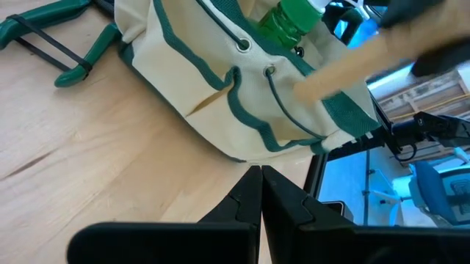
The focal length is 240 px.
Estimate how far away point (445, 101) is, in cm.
276.4
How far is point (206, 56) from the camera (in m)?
0.15
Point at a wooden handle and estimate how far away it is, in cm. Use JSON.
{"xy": [413, 37], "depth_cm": 8.3}
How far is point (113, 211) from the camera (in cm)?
17.0
